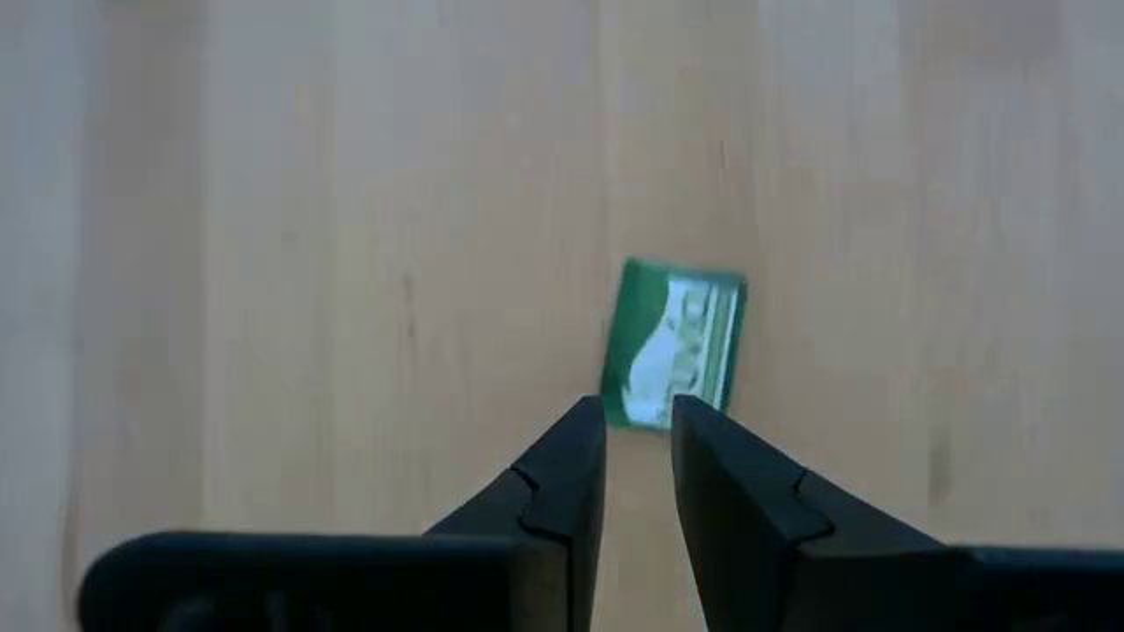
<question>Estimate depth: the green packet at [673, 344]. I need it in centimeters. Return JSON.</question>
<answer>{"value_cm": 17.6}</answer>
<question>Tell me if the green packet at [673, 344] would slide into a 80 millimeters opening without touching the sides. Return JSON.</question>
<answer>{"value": true}</answer>
